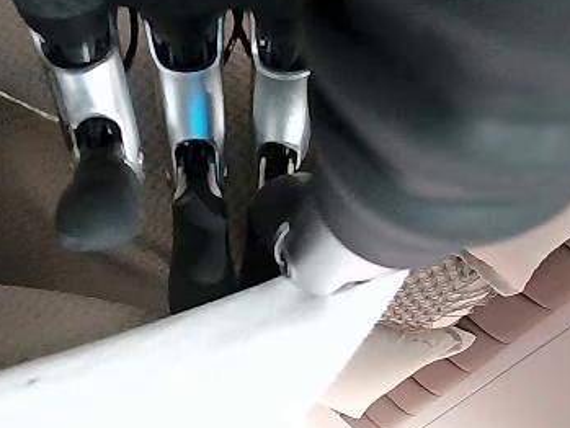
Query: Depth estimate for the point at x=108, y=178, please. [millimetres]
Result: approximately 120 millimetres
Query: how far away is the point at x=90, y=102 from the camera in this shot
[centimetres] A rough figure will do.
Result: approximately 12 centimetres
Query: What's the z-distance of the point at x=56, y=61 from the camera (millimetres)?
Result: approximately 116 millimetres
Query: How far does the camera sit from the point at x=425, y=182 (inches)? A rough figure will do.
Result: approximately 3 inches
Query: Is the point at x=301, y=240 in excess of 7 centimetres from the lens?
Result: yep
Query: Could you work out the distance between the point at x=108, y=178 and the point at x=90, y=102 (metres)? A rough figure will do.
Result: approximately 0.02 metres
